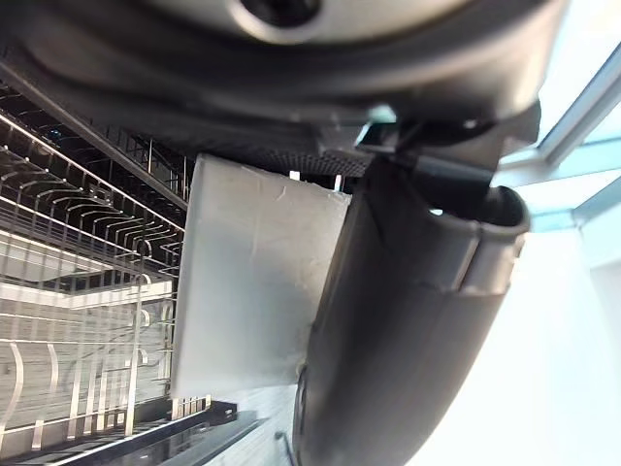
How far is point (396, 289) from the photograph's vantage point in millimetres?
62

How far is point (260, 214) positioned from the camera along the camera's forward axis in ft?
0.309

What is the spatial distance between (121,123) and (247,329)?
6.3 centimetres

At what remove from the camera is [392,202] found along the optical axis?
2.39 inches

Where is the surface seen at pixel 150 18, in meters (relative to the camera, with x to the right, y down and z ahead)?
(-0.025, -0.032, 0.042)

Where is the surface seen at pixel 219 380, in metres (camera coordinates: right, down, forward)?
(-0.031, 0.041, 0.089)

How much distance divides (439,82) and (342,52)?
1.7 cm

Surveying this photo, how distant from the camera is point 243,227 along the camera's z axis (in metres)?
0.093

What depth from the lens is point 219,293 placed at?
0.090 metres

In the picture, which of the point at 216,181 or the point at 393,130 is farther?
the point at 216,181

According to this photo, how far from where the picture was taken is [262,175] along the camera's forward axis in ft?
0.308

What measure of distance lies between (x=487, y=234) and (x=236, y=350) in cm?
7.6

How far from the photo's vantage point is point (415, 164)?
6.1 centimetres

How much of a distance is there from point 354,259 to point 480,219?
2.8 cm

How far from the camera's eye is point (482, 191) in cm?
6.3

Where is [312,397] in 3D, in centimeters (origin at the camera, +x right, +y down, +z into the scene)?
(-0.3, 4.1, 7.9)

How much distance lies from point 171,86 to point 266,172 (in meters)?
0.042

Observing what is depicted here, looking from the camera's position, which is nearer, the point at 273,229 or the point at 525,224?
the point at 525,224

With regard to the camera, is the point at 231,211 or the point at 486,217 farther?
the point at 231,211

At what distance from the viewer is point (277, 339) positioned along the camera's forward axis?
0.311ft

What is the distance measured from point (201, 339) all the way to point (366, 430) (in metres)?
0.052
